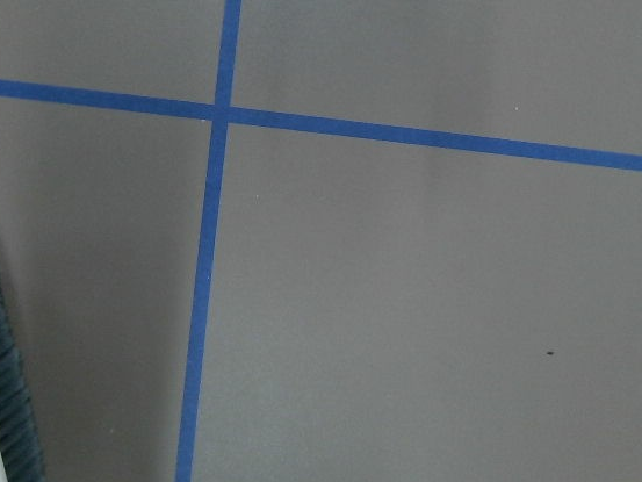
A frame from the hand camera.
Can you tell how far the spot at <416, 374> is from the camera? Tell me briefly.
Around 14 in.
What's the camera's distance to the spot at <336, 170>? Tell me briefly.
14 in from the camera.
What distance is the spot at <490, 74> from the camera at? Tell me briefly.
About 14 in.
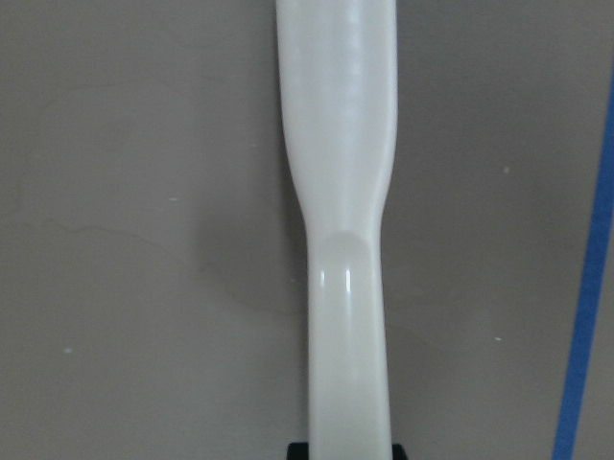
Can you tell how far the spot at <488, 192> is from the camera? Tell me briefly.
Around 8 in.
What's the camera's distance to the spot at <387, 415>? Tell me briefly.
5 in from the camera.
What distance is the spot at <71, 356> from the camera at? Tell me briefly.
About 9 in.
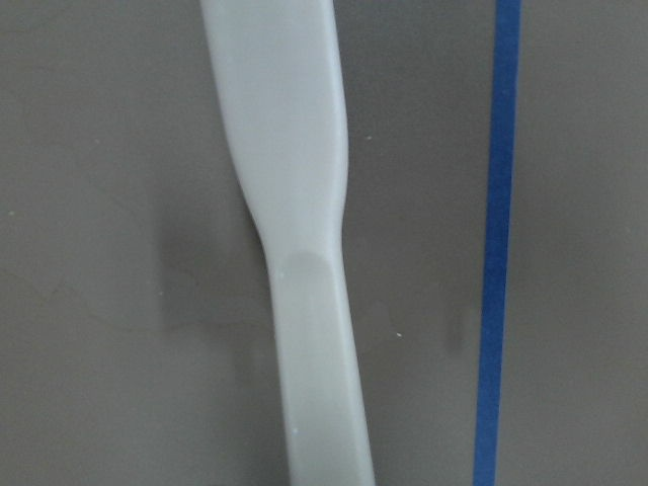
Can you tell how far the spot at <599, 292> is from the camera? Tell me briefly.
Around 8 in.
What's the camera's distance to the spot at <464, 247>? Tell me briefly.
8 in from the camera.
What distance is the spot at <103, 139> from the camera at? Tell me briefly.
About 8 in.
